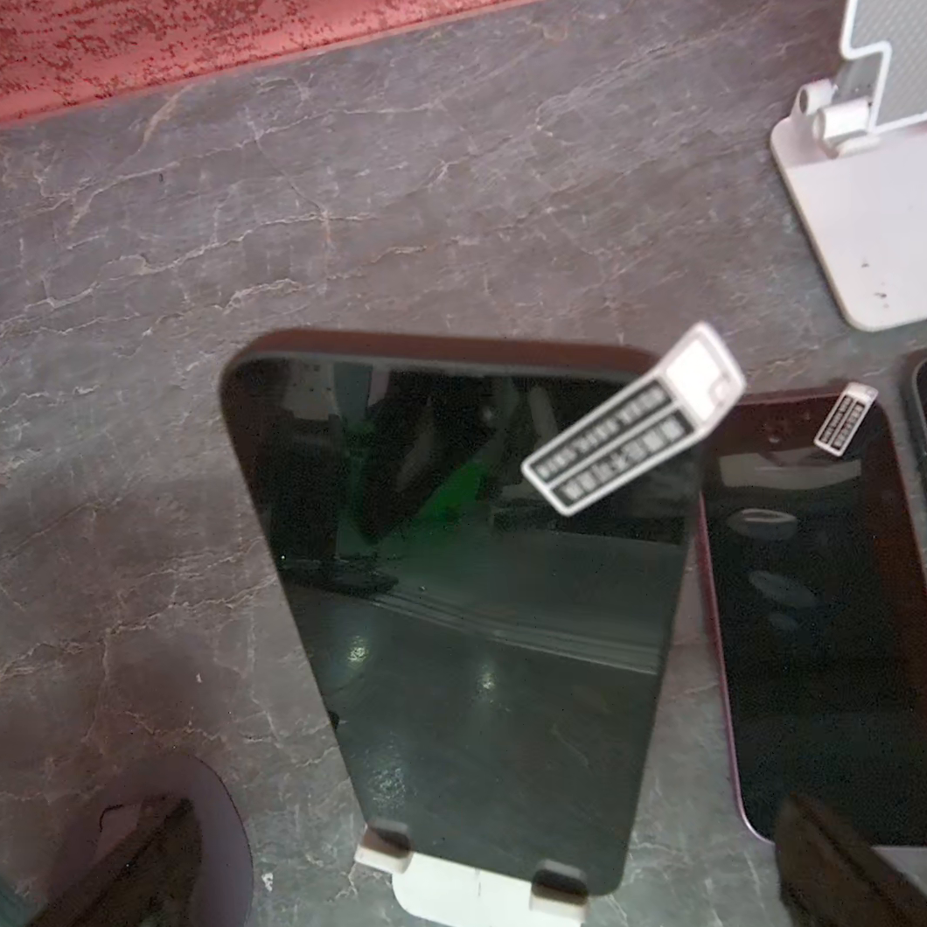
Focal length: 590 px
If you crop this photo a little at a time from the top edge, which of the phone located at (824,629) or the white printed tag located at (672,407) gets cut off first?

The white printed tag.

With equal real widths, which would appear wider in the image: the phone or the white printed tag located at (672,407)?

The white printed tag.

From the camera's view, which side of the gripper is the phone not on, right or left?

Left.

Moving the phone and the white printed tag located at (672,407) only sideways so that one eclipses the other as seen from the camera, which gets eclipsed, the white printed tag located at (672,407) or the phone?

The phone.

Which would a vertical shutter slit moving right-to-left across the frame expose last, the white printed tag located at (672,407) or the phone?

The white printed tag.

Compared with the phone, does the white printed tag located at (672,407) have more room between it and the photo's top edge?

No.

